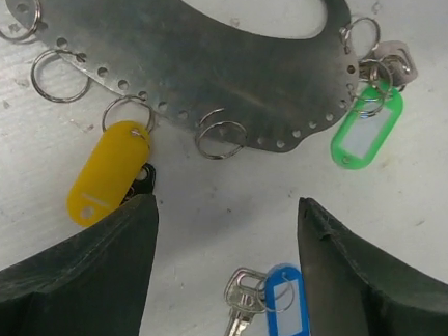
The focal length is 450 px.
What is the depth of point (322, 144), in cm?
22.9
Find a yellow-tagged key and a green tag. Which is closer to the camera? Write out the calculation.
Yellow-tagged key: pixel (119, 156), depth ≈ 18.8 cm
Green tag: pixel (361, 135), depth ≈ 23.5 cm
Comparison: 18.8 < 23.5
Closer to the camera: yellow-tagged key
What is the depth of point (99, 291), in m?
0.089
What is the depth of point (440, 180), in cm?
25.3
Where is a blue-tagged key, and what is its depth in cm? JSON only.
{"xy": [284, 283], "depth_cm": 22.9}
